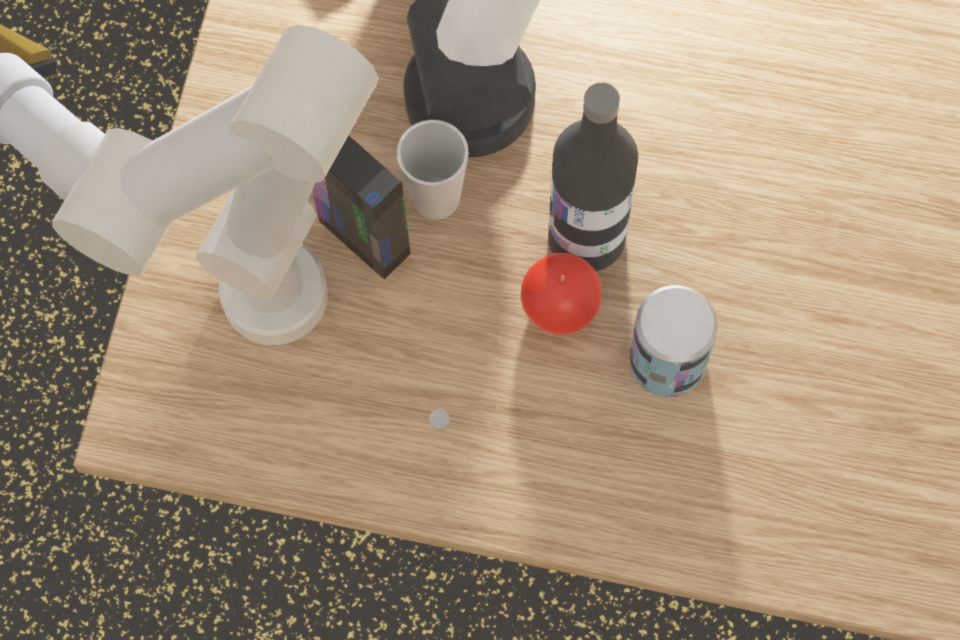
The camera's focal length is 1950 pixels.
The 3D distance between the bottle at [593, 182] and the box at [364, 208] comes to 0.21 meters.
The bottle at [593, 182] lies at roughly 1.70 meters from the camera.
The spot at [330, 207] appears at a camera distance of 1.83 meters.
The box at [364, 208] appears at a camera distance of 1.74 meters.
